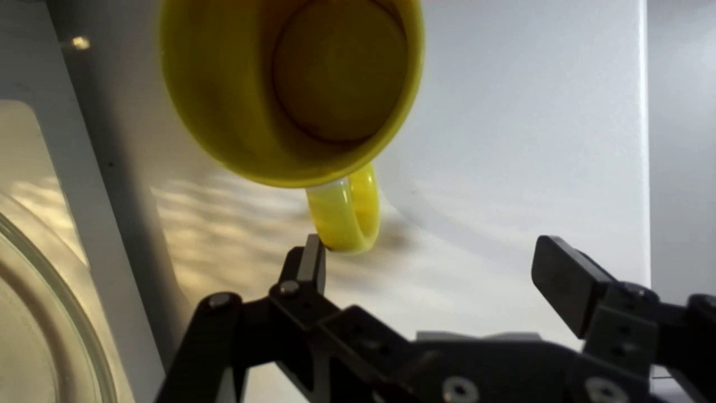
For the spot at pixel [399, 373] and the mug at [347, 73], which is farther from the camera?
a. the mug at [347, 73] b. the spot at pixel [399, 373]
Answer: a
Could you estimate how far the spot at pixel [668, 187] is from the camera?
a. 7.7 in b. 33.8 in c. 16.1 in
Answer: a
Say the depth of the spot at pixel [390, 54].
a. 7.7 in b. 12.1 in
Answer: a
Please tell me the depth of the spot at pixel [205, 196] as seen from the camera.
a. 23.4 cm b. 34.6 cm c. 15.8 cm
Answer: a
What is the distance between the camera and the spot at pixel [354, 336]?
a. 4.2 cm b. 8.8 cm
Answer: b
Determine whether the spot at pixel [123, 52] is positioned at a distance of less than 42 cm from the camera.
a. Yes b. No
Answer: a
